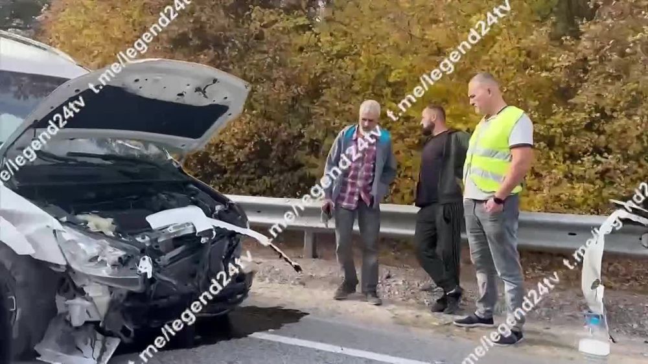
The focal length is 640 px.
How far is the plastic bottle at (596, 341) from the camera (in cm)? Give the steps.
Edges: (593, 312), (593, 363)
Physical size ≈ 32.9 cm
Size in the image = 363 - 312 = 51 px
Distance from the camera = focal length × physical size / size in the image = 640 × 32.9 / 51 = 412.9 cm
